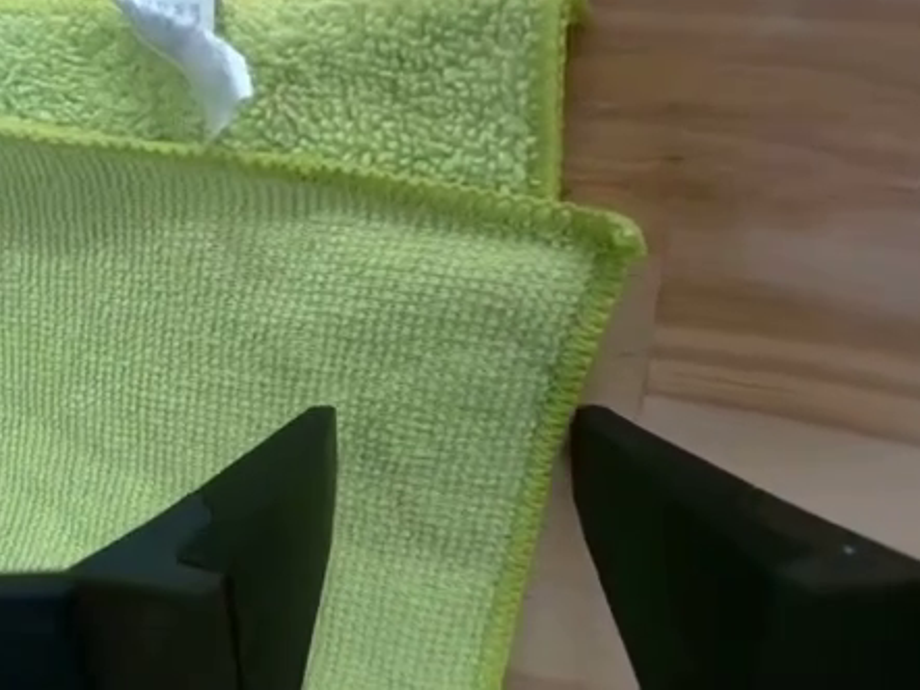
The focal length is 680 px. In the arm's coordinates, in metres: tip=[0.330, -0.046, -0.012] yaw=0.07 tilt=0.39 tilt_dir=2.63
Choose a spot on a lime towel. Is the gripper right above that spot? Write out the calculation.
Lime towel: pixel (50, 294)
Where the gripper would land: (465, 429)
Error right in the picture: about -0.086 m
Error up in the picture: about 0.020 m
Picture right, in the arm's axes = (cos(yaw), sin(yaw)) = (cos(0.07), sin(0.07)) = (0.998, 0.070)
Picture up, in the arm's axes = (-sin(yaw), cos(yaw)) = (-0.070, 0.998)
Move = error right * picture right + error up * picture up = -0.086 * (0.998, 0.070) + 0.020 * (-0.070, 0.998) = (-0.087, 0.014) m
Target = tip + move = (0.330, -0.046) + (-0.087, 0.014) = (0.243, -0.032) m
Length of the move = sqrt((-0.087)^2 + 0.014^2) = 0.088 m
Lined up (within 0.02 m)? 0.088 >= 0.02, so no
